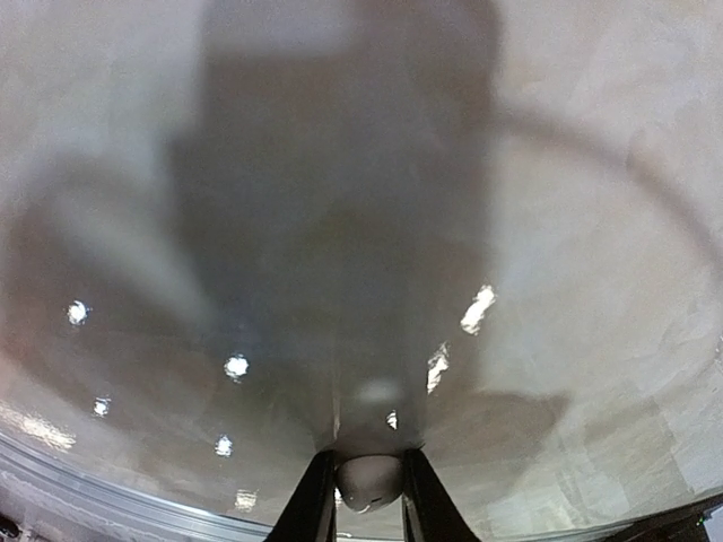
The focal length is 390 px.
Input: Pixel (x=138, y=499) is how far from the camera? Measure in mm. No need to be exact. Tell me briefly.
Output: Roughly 124 millimetres from the viewpoint.
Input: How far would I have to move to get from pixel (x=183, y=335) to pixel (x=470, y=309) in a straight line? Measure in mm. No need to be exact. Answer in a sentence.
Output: I get 52 millimetres.
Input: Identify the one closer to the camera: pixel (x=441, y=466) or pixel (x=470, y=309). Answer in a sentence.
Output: The closer one is pixel (x=470, y=309).
